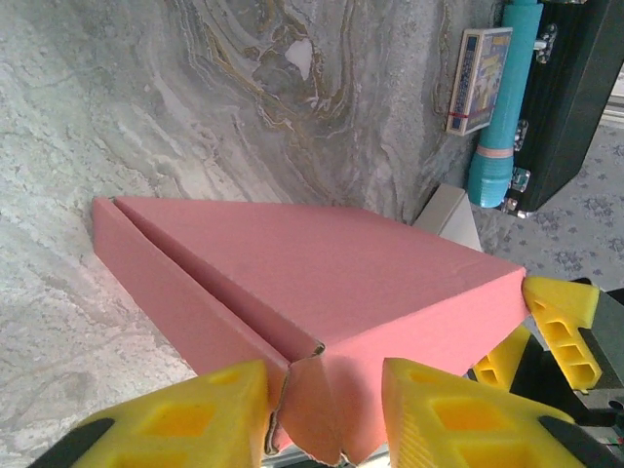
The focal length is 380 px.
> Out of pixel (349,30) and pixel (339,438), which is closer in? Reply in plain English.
In the comparison between pixel (349,30) and pixel (339,438), the closer to the camera is pixel (339,438).
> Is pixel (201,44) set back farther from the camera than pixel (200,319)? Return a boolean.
true
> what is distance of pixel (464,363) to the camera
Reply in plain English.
In this image, the depth of pixel (464,363) is roughly 0.156m.
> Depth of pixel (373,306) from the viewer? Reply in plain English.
Looking through the camera, pixel (373,306) is about 0.117m away.
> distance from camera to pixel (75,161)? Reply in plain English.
From the viewpoint of this photo, pixel (75,161) is 0.155m away.
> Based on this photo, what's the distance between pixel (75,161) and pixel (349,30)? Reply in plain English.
Pixel (75,161) and pixel (349,30) sit about 0.169m from each other.
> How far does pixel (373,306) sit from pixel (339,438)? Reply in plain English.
The direct distance between pixel (339,438) and pixel (373,306) works out to 0.039m.
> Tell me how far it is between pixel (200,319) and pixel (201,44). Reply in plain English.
A straight line from pixel (200,319) to pixel (201,44) would be 0.126m long.
